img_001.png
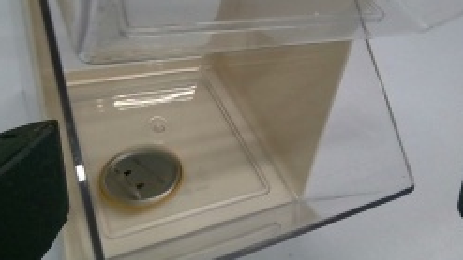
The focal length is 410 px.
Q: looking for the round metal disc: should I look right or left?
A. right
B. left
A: B
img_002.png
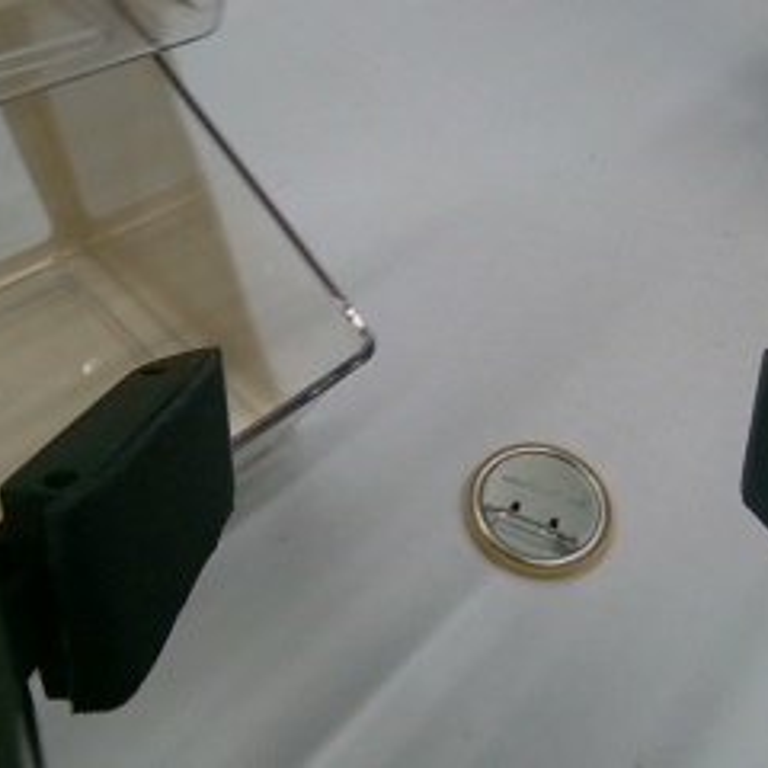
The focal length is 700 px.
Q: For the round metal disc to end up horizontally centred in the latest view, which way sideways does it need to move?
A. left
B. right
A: A
